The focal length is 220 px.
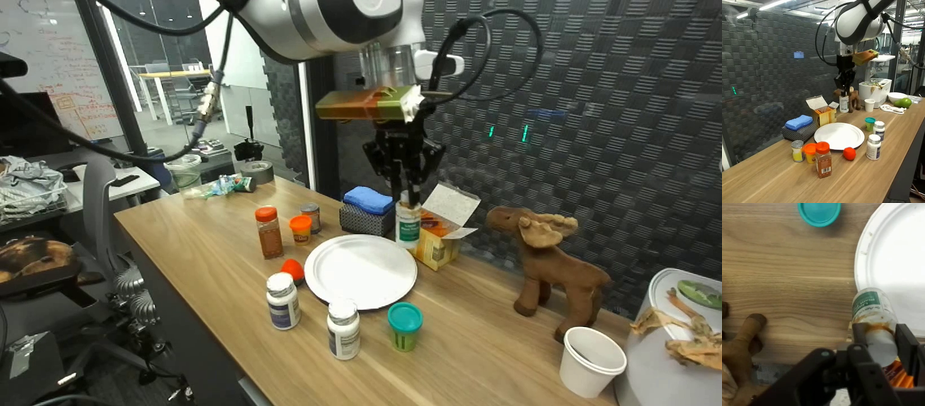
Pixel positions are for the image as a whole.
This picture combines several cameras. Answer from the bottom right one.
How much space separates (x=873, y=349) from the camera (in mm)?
160

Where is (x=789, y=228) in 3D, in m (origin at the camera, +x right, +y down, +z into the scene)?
(-0.049, -0.110, 0.328)

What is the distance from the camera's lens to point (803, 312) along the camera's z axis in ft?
1.232

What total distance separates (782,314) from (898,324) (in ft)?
0.835

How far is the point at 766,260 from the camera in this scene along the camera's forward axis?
0.353 metres

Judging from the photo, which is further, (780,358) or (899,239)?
(780,358)

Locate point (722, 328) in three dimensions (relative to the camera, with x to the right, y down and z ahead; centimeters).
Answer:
(-18.2, 4.3, 41.7)

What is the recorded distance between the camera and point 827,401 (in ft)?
0.386

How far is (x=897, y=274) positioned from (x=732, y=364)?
255 mm

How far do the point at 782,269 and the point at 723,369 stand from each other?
165mm

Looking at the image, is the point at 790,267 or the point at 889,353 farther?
the point at 790,267

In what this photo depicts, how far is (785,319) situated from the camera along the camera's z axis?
387 millimetres

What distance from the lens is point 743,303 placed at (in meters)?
0.390

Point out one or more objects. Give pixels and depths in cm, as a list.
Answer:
- bottle (869, 304): 19.6 cm

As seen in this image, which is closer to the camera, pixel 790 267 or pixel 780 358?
pixel 790 267

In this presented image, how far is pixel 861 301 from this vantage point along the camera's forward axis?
0.683 feet

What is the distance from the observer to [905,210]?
0.282 metres

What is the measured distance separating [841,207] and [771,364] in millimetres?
304
